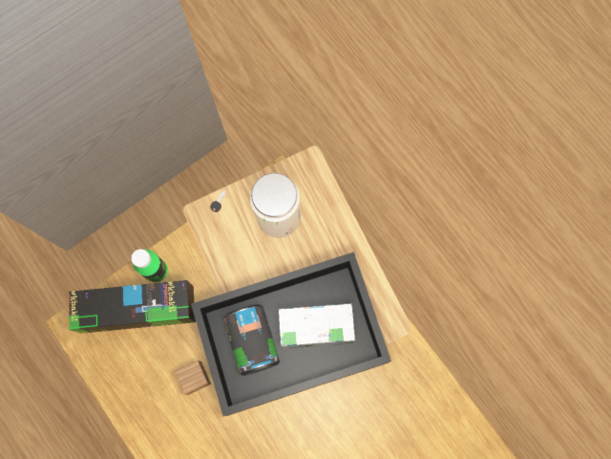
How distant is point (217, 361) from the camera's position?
4.129ft

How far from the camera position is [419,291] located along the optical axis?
201.6 centimetres

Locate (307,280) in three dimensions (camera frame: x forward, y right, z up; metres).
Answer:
(1.333, 0.004, -0.095)

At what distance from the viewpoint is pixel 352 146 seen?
2118mm

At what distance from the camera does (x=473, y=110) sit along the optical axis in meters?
2.138

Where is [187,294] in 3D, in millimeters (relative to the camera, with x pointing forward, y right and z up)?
(1266, -208, -113)

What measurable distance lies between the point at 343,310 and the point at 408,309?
0.796m

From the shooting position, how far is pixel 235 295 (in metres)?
1.258

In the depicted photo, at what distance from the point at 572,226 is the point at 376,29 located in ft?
2.710

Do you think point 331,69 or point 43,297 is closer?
point 43,297

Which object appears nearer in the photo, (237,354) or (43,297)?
(237,354)

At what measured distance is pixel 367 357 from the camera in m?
1.300

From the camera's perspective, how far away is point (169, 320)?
49.71 inches

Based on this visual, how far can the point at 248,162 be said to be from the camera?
211.2 centimetres

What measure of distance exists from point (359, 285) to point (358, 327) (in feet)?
0.321

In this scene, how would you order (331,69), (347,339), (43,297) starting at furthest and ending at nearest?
(331,69)
(43,297)
(347,339)

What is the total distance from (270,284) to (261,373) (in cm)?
16.8
